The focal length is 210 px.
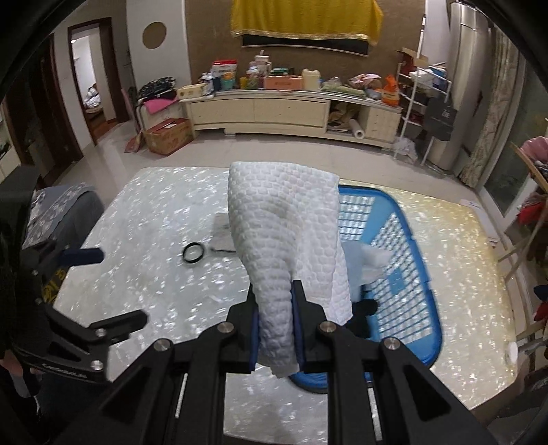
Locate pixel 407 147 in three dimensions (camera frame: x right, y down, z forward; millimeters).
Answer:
(1144, -744, 1461)

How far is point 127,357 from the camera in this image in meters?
0.246

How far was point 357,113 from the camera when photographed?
1576 millimetres

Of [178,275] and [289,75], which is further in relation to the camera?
[289,75]

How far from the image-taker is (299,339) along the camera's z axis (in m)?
0.073

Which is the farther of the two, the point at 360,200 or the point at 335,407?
the point at 360,200

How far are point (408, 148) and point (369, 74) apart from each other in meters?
0.718

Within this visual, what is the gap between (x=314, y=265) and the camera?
0.112 m

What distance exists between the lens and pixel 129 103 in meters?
1.439

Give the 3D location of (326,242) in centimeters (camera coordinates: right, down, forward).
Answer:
(2.9, 0.5, 11.8)

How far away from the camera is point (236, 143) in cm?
155.5

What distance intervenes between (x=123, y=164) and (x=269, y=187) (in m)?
2.095

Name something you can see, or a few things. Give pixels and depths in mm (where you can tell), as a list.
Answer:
- white quilted cloth [284, 226]: 109 mm
- blue mesh basket [404, 253]

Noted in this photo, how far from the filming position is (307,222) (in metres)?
0.117

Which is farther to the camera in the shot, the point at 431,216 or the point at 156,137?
the point at 156,137

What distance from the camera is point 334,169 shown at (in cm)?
133.8

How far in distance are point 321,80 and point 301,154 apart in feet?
2.363

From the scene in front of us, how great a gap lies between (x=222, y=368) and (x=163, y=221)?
45.8 centimetres
